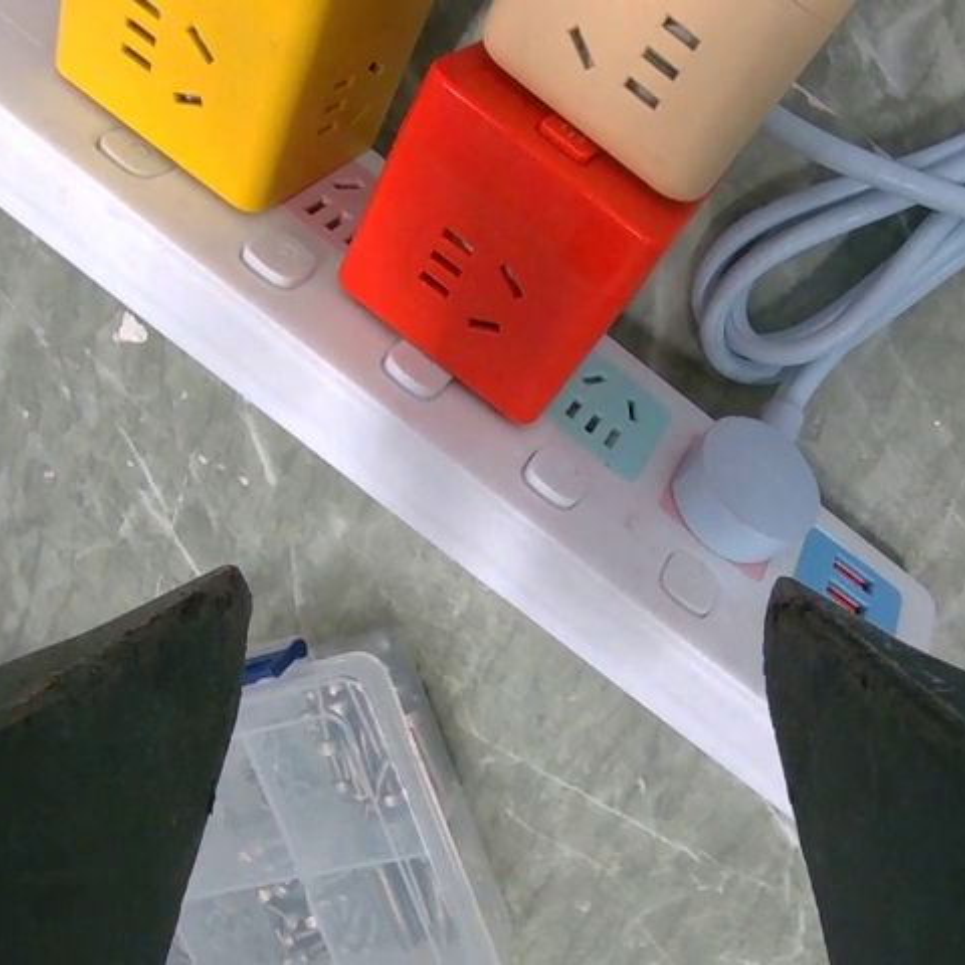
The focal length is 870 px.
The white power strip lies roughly 10.3 centimeters from the fingertips.
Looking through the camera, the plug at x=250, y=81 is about 18.0 centimeters away.
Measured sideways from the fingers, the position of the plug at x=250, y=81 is 5.6 centimeters to the left.
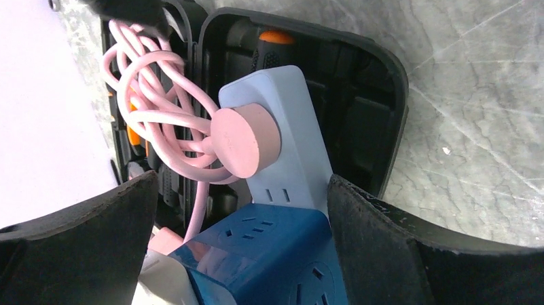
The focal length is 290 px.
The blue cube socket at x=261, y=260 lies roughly 4.4 centimeters from the fingertips.
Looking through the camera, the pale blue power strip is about 14.8 centimeters away.
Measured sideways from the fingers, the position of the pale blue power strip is 2.3 centimeters to the right.
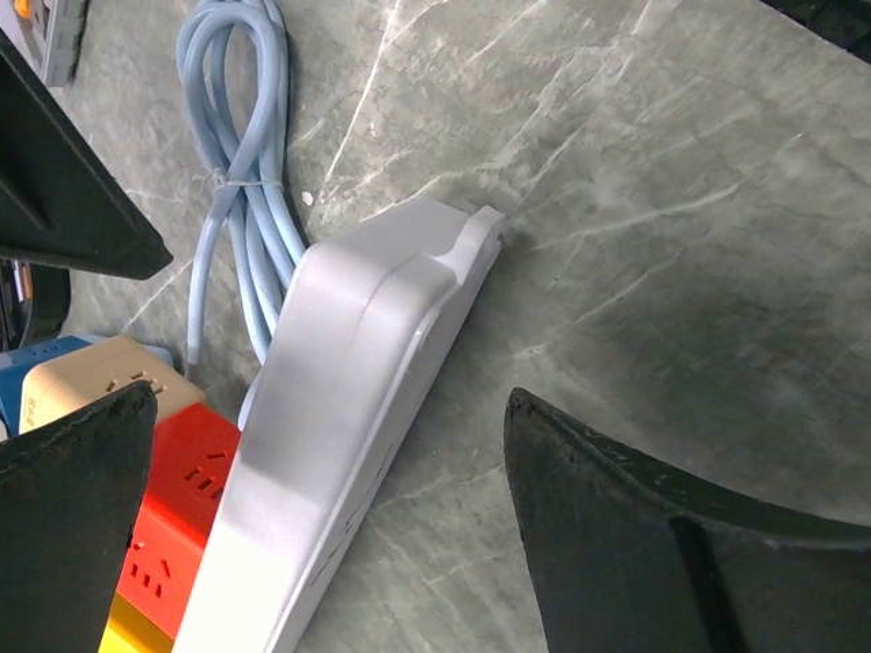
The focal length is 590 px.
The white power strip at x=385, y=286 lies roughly 4.3 centimeters from the fingertips.
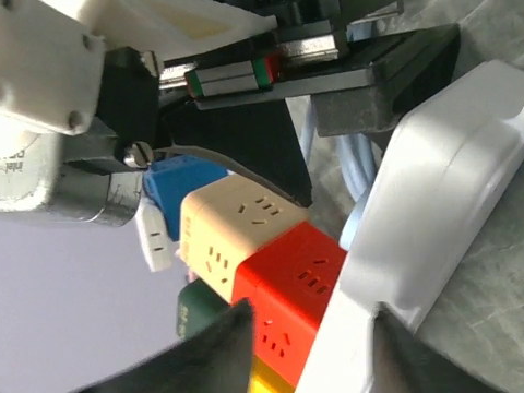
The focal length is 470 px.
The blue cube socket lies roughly 27.4 centimeters from the fingertips.
